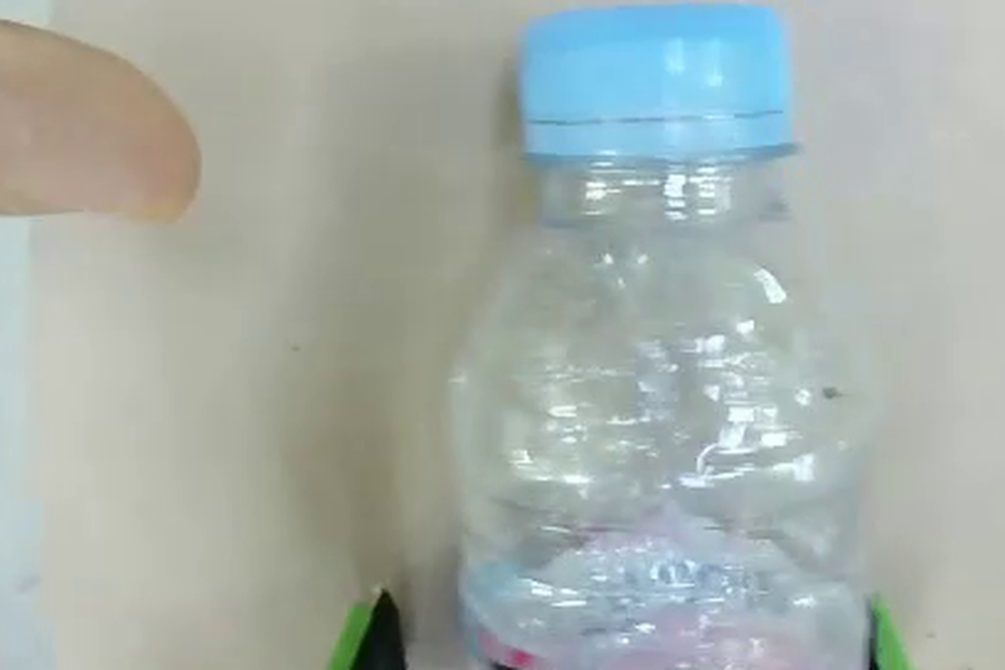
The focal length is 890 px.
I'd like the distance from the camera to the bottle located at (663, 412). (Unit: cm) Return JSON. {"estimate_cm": 10.1}
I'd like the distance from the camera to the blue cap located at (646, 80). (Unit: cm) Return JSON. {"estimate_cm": 9.5}
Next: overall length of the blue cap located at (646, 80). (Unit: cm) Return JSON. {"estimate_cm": 3.3}
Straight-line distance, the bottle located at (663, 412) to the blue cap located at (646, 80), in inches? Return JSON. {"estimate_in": 1.5}
